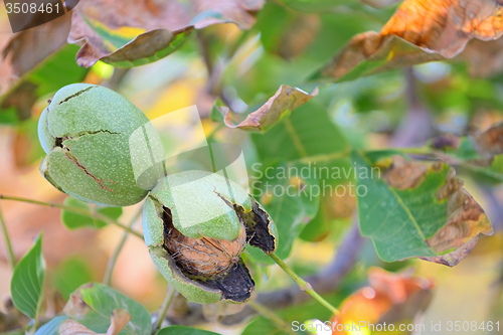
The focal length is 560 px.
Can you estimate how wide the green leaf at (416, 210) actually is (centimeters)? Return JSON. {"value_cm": 4.7}
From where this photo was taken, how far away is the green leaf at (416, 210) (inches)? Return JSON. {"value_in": 9.5}
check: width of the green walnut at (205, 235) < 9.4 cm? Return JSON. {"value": true}
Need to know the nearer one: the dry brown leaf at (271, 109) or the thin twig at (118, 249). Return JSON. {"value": "dry brown leaf"}
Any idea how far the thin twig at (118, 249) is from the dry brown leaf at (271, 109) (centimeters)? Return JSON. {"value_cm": 11.0}
